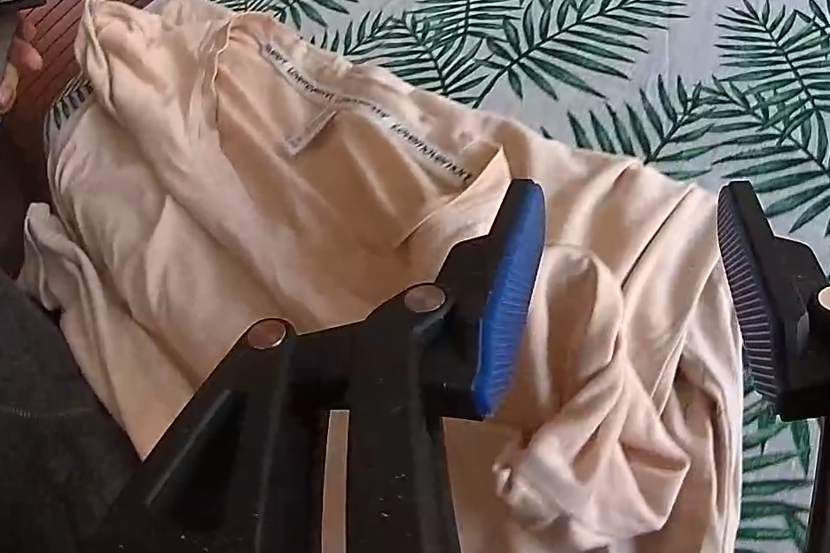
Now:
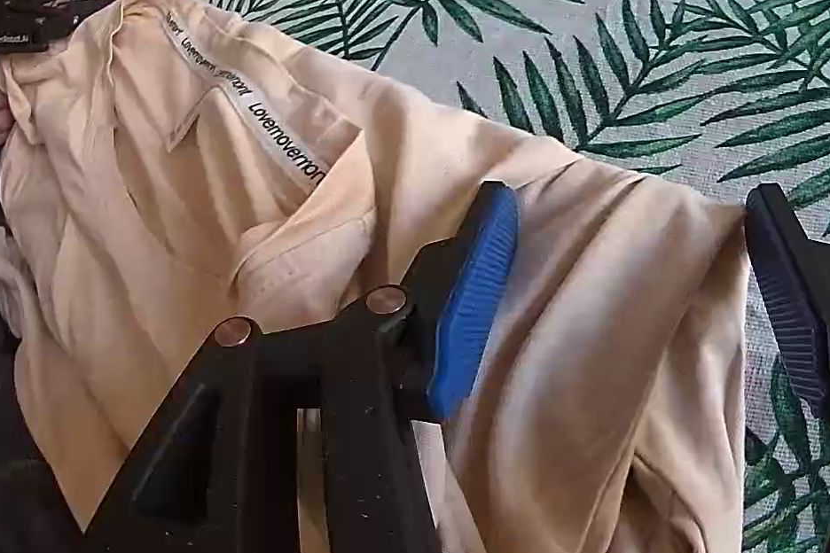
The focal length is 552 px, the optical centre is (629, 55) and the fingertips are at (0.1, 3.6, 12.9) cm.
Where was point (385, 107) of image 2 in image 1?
[506, 134]
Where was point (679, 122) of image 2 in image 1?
[697, 162]
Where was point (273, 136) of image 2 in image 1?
[418, 148]
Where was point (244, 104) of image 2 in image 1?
[386, 123]
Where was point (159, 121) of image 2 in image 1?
[271, 130]
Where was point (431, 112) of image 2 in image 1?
[540, 141]
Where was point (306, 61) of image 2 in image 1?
[431, 97]
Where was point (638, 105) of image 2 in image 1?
[670, 149]
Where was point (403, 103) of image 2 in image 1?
[522, 134]
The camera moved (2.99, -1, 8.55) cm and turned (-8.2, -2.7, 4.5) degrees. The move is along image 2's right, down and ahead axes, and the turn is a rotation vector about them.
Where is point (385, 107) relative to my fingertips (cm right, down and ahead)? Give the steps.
Same point in image 1: (506, 134)
Lens distortion: too large to triangulate
Depth by eye ≈ 14.6 cm
Right of the camera ≈ -7.0 cm
Down from the camera ≈ 1.5 cm
Offset = (right, down, depth) - fingertips = (-7.0, 1.5, 14.6) - (0.1, 3.6, 12.9) = (-7.1, -2.1, 1.7) cm
Is that point where the fingertips would close? no
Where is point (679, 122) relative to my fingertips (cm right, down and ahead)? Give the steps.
Same point in image 1: (697, 162)
Lens distortion: small
Without the rotation = (697, 162) rotated by (8.2, 2.7, -4.5) degrees = (727, 76)
Disparity in x = 727 - 679 = 48 px
Pixels from centre = 727 - 629 = 98 px
Depth = (focal length · move right - pixels from centre · move ahead) / disparity = (552 · 2.99 - 98 · 8.55) / 48 = (1650.48 - 837.9) / 48 = 812.58 / 48 = 16.9 cm
Right of the camera = (x - centre x) · depth / focal length = (679 - 629) · 16.9 / 552 = 1.5 cm
Down from the camera = (y - centre y) · depth / focal length = (122 - 55) · 16.9 / 552 = 2.1 cm
Offset = (right, down, depth) - fingertips = (1.5, 2.1, 16.9) - (0.1, 3.6, 12.9) = (1.4, -1.5, 4.0) cm
Is that point where the fingertips would close? no
